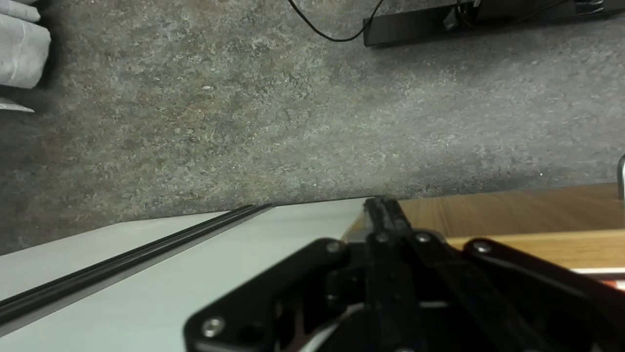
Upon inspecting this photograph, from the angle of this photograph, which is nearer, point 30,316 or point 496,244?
point 496,244

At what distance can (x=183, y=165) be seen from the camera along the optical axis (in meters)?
1.292

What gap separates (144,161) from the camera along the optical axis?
1344mm

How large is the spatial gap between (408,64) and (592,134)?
18.80 inches

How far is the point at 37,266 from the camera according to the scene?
66.3 centimetres

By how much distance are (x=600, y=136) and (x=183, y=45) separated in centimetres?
125.7

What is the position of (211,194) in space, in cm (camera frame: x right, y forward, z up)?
(-36.2, 126.6, -6.4)

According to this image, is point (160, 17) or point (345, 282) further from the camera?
point (160, 17)

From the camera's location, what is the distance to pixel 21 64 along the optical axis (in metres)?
1.250

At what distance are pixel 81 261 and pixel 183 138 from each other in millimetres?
713

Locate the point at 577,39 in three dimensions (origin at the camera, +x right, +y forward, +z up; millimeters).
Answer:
(634, 860, 328)

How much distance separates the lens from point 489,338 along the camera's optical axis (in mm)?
76

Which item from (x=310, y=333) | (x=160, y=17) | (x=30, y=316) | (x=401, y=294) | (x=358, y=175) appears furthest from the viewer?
(x=160, y=17)

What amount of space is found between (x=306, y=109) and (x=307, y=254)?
102.7 centimetres

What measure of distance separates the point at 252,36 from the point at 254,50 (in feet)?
0.140

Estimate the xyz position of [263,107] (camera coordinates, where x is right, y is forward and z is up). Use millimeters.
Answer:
(-162, 1169, 226)

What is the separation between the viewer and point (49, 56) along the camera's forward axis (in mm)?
1407

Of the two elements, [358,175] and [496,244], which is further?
[358,175]

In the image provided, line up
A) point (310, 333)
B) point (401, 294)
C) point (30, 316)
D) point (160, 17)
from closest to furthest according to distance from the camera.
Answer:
1. point (401, 294)
2. point (310, 333)
3. point (30, 316)
4. point (160, 17)

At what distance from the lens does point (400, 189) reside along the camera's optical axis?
3.375 feet

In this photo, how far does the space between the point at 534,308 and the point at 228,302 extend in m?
0.088

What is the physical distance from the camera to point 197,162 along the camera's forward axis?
1.274 m

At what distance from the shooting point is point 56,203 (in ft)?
4.898
